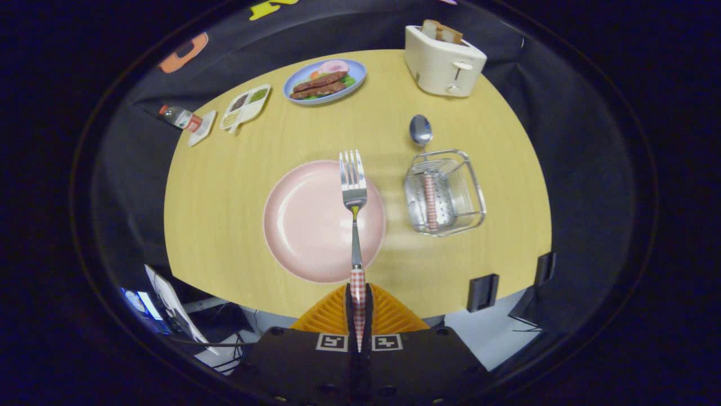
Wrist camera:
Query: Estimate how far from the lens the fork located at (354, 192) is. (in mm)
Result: The camera is 166 mm from the fork located at (354, 192).
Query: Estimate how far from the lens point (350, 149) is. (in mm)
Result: The camera is 310 mm from point (350, 149).
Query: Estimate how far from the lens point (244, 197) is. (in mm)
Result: The camera is 318 mm from point (244, 197).
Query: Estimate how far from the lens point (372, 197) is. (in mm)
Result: The camera is 279 mm from point (372, 197).
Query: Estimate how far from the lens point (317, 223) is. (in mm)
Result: The camera is 291 mm from point (317, 223).
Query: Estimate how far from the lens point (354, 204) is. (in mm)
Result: The camera is 165 mm from point (354, 204).
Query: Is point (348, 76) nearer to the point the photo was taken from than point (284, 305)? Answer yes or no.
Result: No.
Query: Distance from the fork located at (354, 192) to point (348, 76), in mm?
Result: Roughly 379 mm in a straight line.
